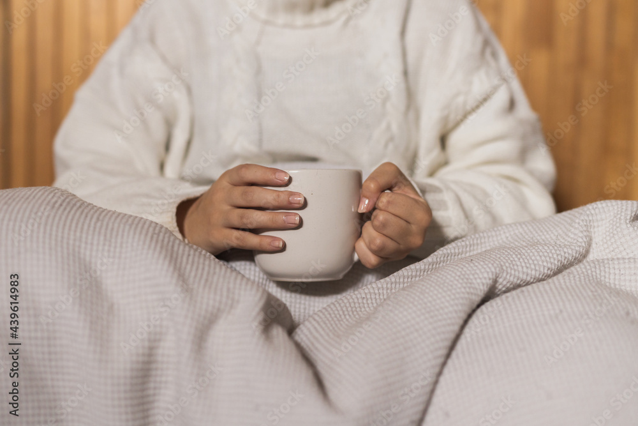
> Quick one: is the ceramic mug at (318, 227) under 6 cm wide?
(A) Yes
(B) No
B
